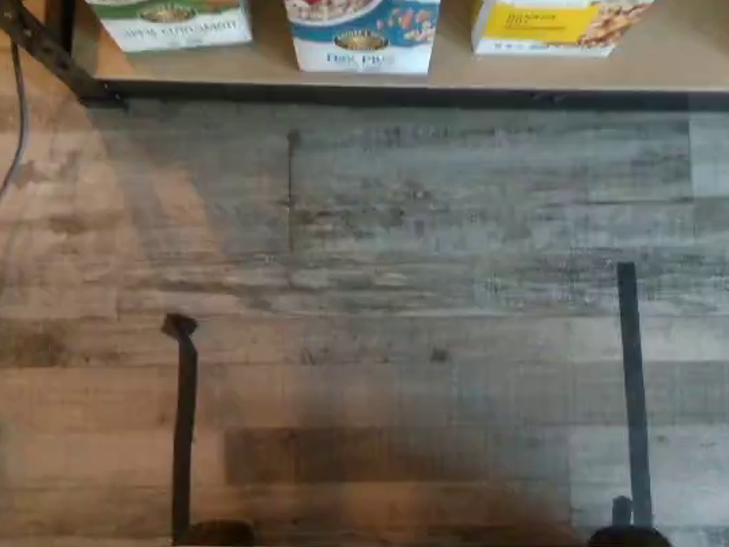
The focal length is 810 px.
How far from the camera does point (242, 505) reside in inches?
32.91

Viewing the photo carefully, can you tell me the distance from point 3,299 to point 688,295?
712 mm

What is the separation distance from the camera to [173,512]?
83.6 cm

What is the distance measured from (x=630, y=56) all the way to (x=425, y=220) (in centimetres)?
25.7

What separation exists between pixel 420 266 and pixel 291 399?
0.192 m

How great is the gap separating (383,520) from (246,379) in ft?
0.657

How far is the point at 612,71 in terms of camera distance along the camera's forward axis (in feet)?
2.613

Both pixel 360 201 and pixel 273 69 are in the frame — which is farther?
pixel 360 201

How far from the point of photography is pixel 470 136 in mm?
870

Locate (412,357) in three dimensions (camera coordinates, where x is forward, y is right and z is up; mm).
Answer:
(847, 49, -87)

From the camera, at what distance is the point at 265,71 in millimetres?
797

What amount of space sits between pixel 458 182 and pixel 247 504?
1.302 ft

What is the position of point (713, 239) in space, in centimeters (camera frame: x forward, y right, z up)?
(85.5, 36.4, 3.5)

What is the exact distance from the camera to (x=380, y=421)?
2.761 feet

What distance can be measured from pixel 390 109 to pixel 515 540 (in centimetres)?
46.4

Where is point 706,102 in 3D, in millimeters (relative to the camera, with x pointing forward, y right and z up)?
(835, 348, 174)

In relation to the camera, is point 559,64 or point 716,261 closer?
point 559,64

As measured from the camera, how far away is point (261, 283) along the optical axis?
85.7cm

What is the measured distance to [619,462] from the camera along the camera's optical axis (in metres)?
0.832

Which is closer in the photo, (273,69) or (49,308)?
(273,69)

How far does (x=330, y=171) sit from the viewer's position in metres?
0.867
